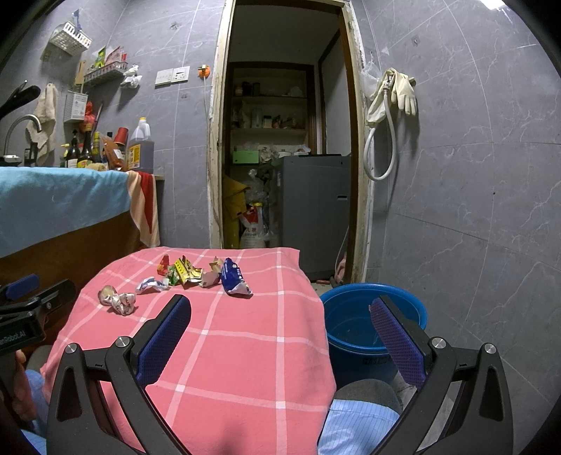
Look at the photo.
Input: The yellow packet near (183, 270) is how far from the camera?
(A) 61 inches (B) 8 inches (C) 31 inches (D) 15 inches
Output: D
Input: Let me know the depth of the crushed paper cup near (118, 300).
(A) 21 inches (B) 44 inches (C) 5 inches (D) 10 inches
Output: D
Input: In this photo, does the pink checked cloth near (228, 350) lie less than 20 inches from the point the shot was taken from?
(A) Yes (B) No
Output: A
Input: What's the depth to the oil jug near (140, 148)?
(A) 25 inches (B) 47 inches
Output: A
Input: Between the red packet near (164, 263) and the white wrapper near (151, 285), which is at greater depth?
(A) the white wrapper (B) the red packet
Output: B
